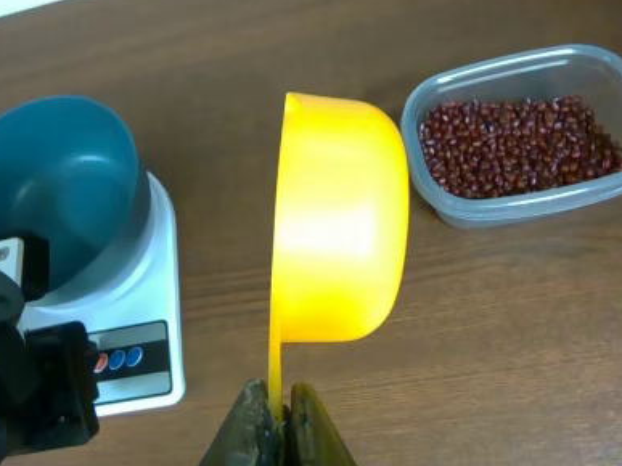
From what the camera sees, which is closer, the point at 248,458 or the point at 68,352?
the point at 248,458

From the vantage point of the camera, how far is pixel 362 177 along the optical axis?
0.338 ft

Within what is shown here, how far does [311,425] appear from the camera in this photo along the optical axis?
75 millimetres

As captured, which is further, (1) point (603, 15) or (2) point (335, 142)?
(1) point (603, 15)

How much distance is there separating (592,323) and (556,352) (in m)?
0.033

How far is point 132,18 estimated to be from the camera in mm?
573

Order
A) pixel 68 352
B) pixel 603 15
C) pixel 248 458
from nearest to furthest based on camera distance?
pixel 248 458 < pixel 68 352 < pixel 603 15

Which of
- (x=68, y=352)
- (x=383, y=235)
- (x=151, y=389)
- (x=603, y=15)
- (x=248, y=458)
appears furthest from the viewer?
(x=603, y=15)

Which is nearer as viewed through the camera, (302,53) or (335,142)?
(335,142)

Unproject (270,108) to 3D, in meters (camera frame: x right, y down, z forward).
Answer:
(-0.039, -0.118, 0.492)

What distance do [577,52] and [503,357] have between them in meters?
0.222

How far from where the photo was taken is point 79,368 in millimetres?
290

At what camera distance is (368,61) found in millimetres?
495

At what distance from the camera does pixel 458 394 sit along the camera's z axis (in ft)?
1.214

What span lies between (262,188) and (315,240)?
0.362 m

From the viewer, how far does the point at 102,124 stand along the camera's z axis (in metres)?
0.406

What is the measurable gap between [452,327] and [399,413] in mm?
73

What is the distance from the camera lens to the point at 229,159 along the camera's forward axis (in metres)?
0.476

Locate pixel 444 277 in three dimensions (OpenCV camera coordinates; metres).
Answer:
(0.101, 0.033, 0.403)

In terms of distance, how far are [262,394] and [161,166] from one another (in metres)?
0.430

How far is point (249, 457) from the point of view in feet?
0.217

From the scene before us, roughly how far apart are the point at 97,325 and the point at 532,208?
33.0 cm

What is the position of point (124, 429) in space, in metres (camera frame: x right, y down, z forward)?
(-0.142, 0.150, 0.395)
